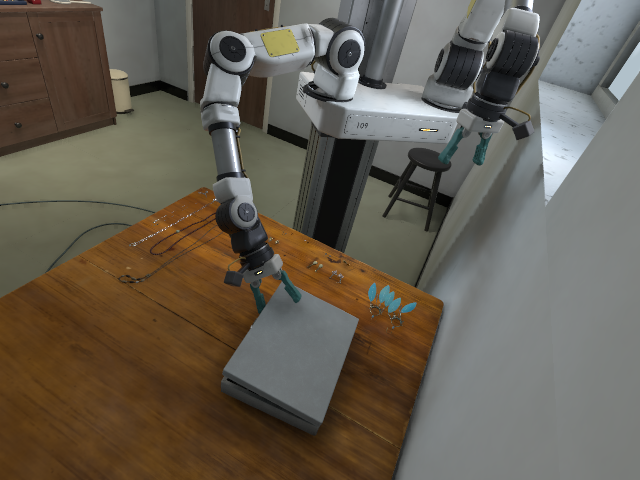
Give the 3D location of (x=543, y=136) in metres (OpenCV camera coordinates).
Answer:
(0.513, -0.238, 0.827)

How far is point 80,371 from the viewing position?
24.76 inches

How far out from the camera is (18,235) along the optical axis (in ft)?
5.785

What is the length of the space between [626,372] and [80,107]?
311.4cm

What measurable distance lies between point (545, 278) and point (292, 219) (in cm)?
195.4

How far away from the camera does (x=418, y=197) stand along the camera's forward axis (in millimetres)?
2864

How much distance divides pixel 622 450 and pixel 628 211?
19.8 centimetres

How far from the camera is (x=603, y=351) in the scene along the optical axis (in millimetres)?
247

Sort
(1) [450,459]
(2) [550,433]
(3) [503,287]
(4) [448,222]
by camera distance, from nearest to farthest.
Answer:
1. (2) [550,433]
2. (1) [450,459]
3. (3) [503,287]
4. (4) [448,222]

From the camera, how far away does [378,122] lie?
0.899m

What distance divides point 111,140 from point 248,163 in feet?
3.259

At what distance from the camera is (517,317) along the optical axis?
1.423 ft

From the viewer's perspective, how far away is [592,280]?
0.305 metres

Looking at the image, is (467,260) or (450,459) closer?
(450,459)

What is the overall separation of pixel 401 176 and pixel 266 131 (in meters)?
1.349

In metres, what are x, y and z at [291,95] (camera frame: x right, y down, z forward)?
(-0.234, -1.188, 2.960)

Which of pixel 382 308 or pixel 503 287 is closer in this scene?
pixel 503 287

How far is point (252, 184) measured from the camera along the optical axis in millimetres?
2537

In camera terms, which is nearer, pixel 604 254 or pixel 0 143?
pixel 604 254

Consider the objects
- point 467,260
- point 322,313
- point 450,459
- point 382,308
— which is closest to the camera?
point 450,459

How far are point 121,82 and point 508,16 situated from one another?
3066 mm

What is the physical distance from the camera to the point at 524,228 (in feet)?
1.945

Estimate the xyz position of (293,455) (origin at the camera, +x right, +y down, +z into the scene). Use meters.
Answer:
(-0.043, 0.354, 0.591)
